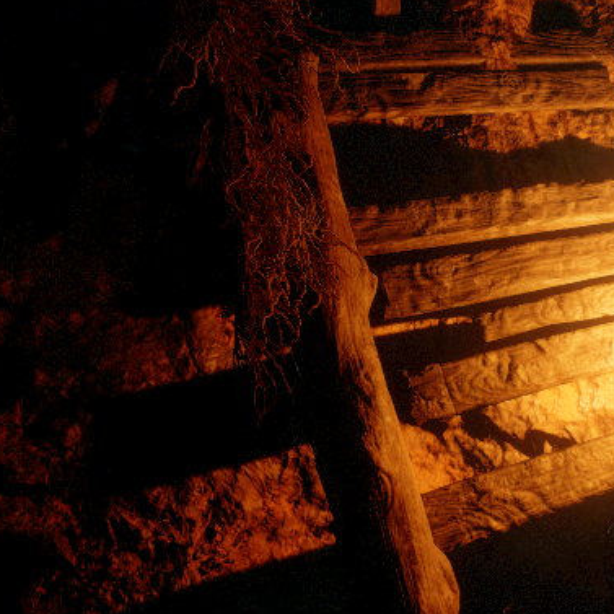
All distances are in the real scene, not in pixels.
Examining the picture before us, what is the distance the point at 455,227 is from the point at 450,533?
1.41m

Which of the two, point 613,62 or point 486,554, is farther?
point 613,62

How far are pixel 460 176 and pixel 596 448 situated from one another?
1586 mm

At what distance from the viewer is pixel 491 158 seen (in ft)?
9.32

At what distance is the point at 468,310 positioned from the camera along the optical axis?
9.17ft

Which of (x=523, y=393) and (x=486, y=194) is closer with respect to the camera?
(x=523, y=393)

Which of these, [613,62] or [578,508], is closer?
[578,508]

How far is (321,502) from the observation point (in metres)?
2.53

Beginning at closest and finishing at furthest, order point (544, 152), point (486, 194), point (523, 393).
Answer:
point (523, 393), point (486, 194), point (544, 152)

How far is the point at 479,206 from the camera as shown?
8.41 feet

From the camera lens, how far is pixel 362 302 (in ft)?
6.73

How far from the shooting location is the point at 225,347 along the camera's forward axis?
258cm

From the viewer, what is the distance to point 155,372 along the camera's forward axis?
2481 millimetres

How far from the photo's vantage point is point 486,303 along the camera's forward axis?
2787mm

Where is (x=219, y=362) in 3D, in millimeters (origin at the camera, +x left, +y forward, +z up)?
(411, 2563, -268)

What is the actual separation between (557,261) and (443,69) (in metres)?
1.22

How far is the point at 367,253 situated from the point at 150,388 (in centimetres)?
117

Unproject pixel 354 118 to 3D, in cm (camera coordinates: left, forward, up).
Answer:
(-24, 261, 94)

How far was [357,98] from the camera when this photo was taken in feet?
8.60

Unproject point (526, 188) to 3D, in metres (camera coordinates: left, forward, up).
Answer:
(-1.16, 2.65, 0.63)

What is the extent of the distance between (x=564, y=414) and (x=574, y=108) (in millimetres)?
1772

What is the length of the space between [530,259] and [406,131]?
102 cm

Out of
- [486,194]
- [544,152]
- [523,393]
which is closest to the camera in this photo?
[523,393]
